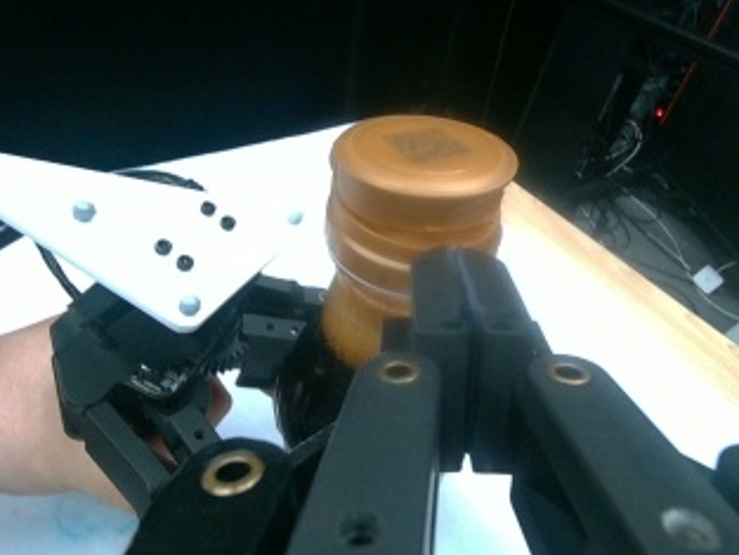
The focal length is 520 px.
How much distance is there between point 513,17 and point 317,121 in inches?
21.87

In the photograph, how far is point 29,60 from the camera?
86.5 cm

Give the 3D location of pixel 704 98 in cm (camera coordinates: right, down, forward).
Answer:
(111.7, -59.9, 161.1)

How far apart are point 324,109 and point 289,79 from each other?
140mm

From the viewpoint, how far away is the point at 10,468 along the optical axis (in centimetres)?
18.2

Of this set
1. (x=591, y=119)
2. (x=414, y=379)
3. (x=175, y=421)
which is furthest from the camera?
(x=591, y=119)

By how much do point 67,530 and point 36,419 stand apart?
12.4 cm

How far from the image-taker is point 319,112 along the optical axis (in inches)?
51.43

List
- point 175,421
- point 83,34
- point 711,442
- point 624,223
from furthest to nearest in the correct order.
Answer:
point 624,223
point 83,34
point 711,442
point 175,421

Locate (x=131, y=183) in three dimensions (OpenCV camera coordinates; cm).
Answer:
(-6.2, -2.5, 13.9)

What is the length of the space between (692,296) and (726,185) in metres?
0.392

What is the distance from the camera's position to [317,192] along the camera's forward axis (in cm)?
50.9

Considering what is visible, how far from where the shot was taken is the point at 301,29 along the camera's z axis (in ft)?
3.735

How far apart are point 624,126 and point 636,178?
9.36 inches

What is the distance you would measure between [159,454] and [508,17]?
53.51 inches

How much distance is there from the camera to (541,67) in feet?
4.332

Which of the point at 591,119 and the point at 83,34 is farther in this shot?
the point at 591,119

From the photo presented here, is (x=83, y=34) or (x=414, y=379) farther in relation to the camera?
(x=83, y=34)

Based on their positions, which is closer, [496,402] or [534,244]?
[496,402]

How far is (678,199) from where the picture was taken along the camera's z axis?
1756mm

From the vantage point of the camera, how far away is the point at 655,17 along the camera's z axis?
95.2 cm

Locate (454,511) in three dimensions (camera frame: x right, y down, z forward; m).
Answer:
(0.050, 0.136, 0.296)

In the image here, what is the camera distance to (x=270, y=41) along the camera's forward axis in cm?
111.0
